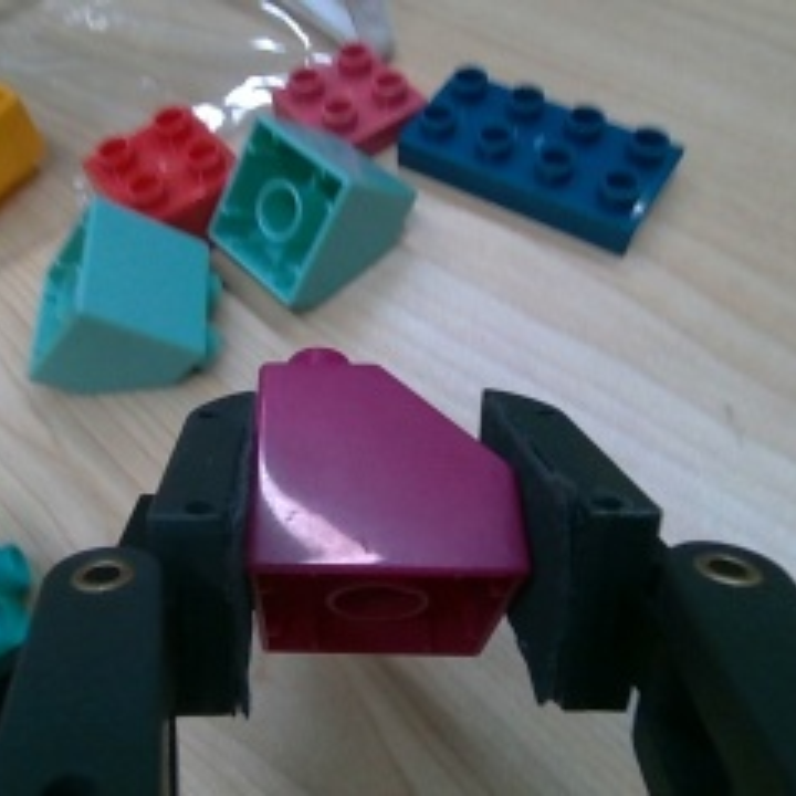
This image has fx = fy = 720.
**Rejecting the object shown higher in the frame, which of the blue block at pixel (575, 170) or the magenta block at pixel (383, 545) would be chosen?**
The magenta block

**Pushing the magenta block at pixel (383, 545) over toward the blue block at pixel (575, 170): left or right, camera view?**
Right

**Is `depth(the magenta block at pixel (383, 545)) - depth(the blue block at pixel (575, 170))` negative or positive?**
Negative

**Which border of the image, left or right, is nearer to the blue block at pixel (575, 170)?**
Right

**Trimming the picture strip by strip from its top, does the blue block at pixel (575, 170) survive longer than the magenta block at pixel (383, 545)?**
No

